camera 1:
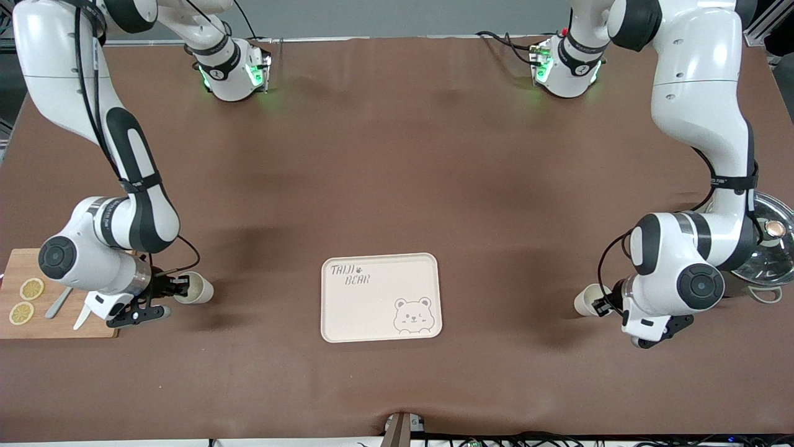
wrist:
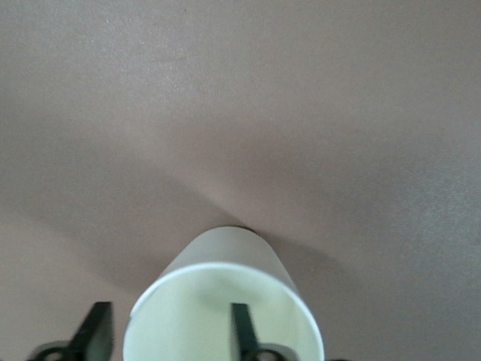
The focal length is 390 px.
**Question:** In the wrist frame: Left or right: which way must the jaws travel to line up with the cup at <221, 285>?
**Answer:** Right, that's it.

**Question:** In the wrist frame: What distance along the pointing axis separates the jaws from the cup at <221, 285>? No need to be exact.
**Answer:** 65 millimetres or so.

